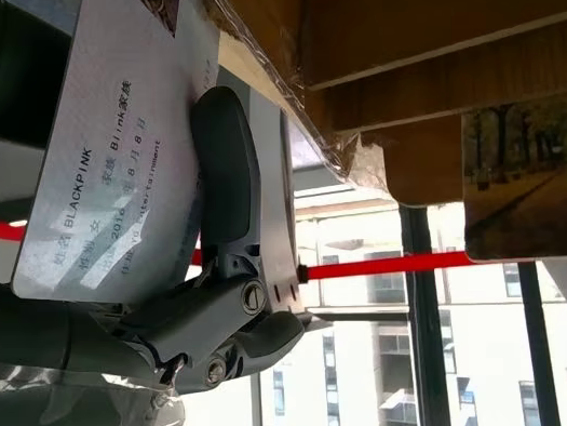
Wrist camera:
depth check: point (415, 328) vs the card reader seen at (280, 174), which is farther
Point (415, 328)
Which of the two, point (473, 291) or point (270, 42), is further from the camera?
Point (473, 291)
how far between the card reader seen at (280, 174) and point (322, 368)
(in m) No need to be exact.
About 2.7 meters
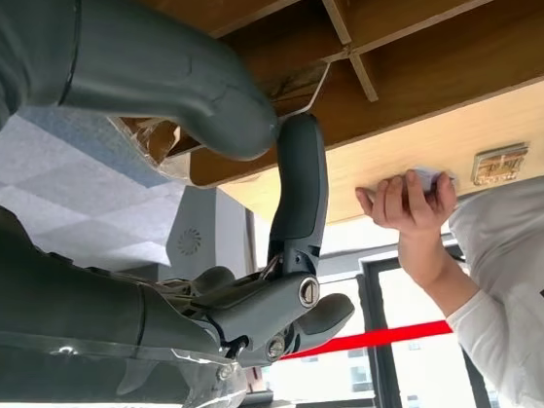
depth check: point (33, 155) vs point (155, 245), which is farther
Point (155, 245)
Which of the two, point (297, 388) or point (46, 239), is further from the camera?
Point (297, 388)
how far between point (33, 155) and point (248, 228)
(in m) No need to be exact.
About 1.0 meters
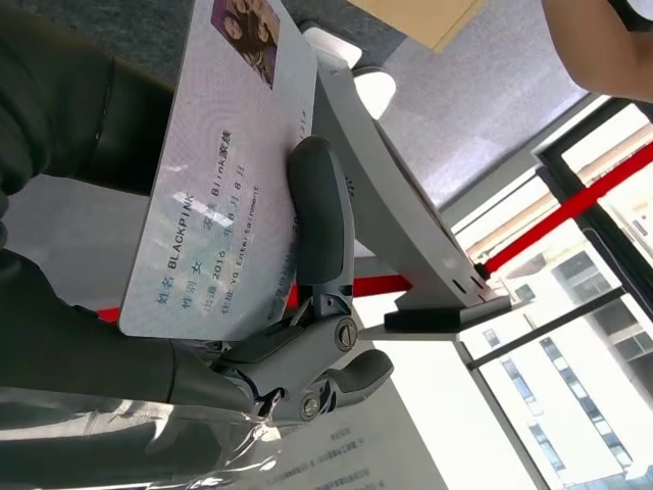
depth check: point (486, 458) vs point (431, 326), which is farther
Point (486, 458)
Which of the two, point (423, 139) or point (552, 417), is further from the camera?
Point (552, 417)
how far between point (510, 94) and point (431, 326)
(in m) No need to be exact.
About 1.8 meters
